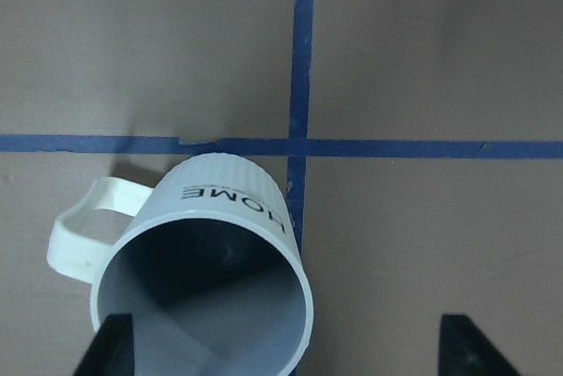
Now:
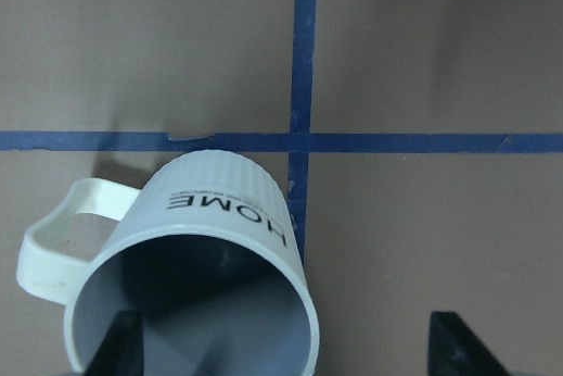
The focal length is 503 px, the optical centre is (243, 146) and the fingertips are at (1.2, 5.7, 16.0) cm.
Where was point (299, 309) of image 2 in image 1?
[295, 289]
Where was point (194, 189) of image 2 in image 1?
[204, 183]
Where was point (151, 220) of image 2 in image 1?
[167, 207]
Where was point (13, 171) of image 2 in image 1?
[37, 171]
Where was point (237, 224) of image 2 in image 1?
[242, 212]
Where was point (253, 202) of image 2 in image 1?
[256, 196]
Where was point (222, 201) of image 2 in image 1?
[229, 193]
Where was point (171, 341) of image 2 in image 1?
[181, 323]
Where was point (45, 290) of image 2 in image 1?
[72, 270]
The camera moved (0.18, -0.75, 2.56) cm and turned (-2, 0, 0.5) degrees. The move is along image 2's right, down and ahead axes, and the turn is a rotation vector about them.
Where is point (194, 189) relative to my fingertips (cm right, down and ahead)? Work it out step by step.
Same point in image 1: (204, 183)
Lens distortion: small
Corrected for the turn = (204, 183) rotated by (2, 0, -0.5) degrees = (204, 166)
Disparity in y = 166 − 189 = -23 px
Pixels from centre = 166 − 146 = 20 px
Depth = (focal length × move down − pixels from centre × move ahead) / disparity = (503 × (-0.75) − 20 × 2.56) / (-23) = (-377.25 − 51.2) / (-23) = -428.45 / (-23) = 18.6 cm
Right of the camera = (x − centre x) × depth / focal length = (194 − 243) × 18.6 / 503 = -1.8 cm
Down from the camera = (y − centre y) × depth / focal length = (189 − 146) × 18.6 / 503 = 1.6 cm
Offset = (right, down, depth) − fingertips = (-1.8, 1.6, 18.6) − (1.2, 5.7, 16.0) = (-3.0, -4.1, 2.6) cm
Between the fingers? no
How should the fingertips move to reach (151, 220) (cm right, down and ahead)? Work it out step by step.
Same point in image 1: (167, 207)
Lens distortion: small
Corrected for the turn = (167, 207) rotated by (2, 0, -0.5) degrees = (168, 190)
Disparity in y = 190 − 220 = -30 px
Pixels from centre = 190 − 146 = 44 px
Depth = (focal length × move down − pixels from centre × move ahead) / disparity = (503 × (-0.75) − 44 × 2.56) / (-30) = (-377.25 − 112.64) / (-30) = -489.89 / (-30) = 16.3 cm
Right of the camera = (x − centre x) × depth / focal length = (151 − 243) × 16.3 / 503 = -3.0 cm
Down from the camera = (y − centre y) × depth / focal length = (220 − 146) × 16.3 / 503 = 2.4 cm
Offset = (right, down, depth) − fingertips = (-3.0, 2.4, 16.3) − (1.2, 5.7, 16.0) = (-4.2, -3.3, 0.3) cm
Between the fingers? no
